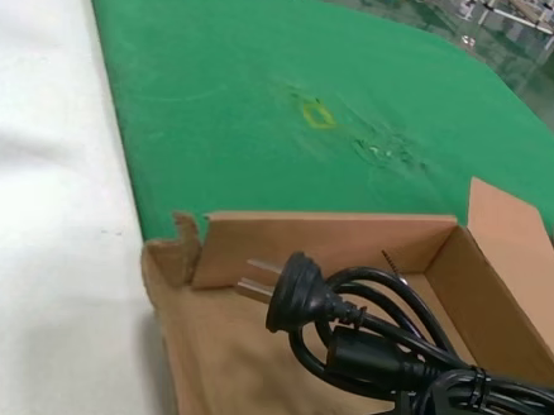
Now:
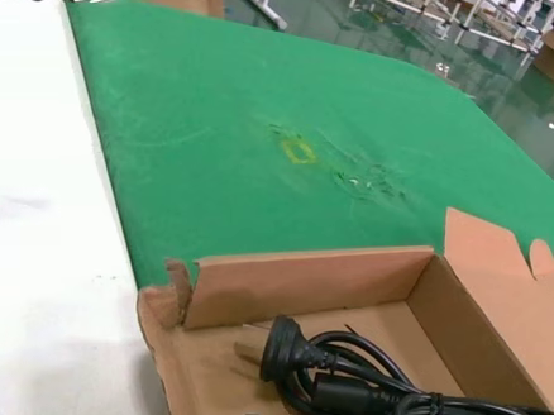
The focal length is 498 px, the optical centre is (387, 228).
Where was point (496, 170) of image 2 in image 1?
[521, 146]
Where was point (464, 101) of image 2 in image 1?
[490, 76]
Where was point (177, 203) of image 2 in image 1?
[189, 160]
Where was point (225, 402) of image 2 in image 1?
[231, 368]
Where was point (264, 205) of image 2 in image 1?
[280, 168]
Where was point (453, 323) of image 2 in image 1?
[474, 298]
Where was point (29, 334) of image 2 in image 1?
[28, 286]
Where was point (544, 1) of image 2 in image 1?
out of view
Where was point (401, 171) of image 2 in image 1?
[423, 142]
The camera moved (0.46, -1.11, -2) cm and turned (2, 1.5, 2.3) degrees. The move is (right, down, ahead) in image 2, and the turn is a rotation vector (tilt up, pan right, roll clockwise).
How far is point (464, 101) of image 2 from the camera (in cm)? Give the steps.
Same point in image 1: (490, 76)
Lens distortion: small
Corrected for the turn = (490, 76) rotated by (-2, -1.5, -2.3) degrees = (470, 92)
Parallax in y = 92 - 101 = -9 px, too small to triangulate
Estimated depth ~ 82.8 cm
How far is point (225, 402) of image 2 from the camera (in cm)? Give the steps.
Same point in image 1: (231, 368)
Lens distortion: small
Corrected for the turn = (231, 368) rotated by (-2, -1.5, -2.3) degrees = (221, 395)
Parallax in y = 395 - 402 = -7 px, too small to triangulate
Estimated depth ~ 26.4 cm
